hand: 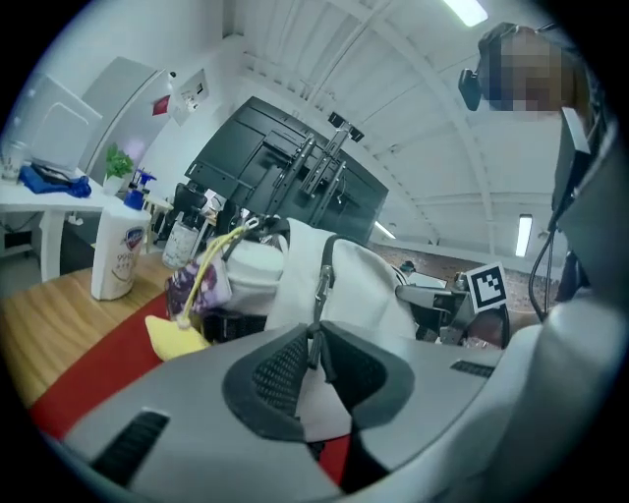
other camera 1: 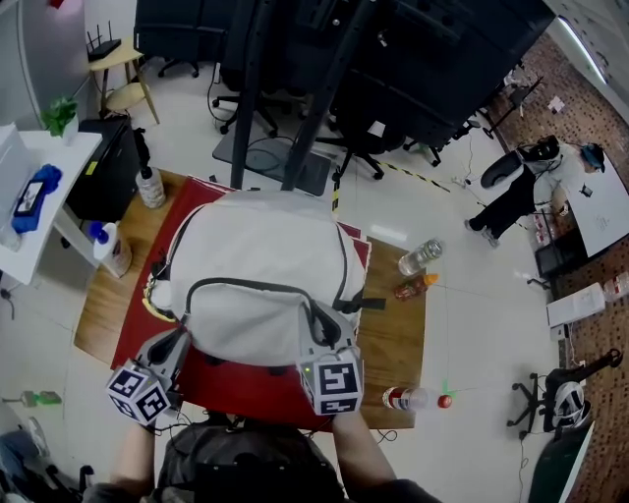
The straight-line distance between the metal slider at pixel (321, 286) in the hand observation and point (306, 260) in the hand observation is 30 mm.
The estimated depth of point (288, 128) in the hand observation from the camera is 765 mm.
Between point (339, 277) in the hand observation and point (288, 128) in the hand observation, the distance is 1002 mm.
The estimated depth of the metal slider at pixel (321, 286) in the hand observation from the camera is 139 mm.
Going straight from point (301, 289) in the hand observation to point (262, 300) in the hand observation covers 36 mm.
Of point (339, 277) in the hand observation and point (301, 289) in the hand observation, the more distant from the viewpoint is point (339, 277) in the hand observation.
